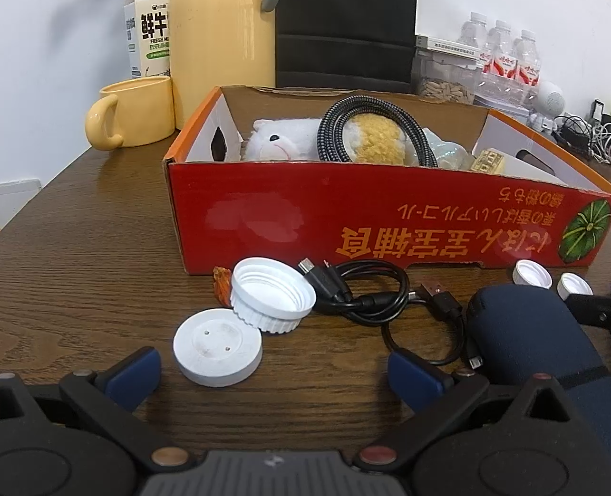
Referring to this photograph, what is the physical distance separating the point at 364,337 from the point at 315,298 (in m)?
0.03

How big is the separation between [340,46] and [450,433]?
1.811ft

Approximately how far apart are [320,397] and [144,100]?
384 mm

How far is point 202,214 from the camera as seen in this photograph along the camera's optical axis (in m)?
0.17

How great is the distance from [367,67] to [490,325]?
0.48 metres

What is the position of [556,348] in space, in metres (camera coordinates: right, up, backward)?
(0.111, -0.041, -0.122)

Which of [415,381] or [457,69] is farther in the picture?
[457,69]

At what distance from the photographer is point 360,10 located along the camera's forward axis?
45.7 cm

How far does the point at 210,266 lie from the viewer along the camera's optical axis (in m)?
0.20

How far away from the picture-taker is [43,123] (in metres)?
0.61

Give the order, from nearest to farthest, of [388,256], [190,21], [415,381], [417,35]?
[415,381] → [388,256] → [190,21] → [417,35]

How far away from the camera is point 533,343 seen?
0.13m

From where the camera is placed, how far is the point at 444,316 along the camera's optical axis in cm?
17.8

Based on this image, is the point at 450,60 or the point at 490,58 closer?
the point at 450,60

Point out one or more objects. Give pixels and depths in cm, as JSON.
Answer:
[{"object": "disc", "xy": [218, 346], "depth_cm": 14.9}]

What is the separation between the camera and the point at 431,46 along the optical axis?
44.6 centimetres

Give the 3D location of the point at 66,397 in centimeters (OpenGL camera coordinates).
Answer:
(-6.2, -3.9, -7.2)

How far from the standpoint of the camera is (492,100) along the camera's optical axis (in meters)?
0.53
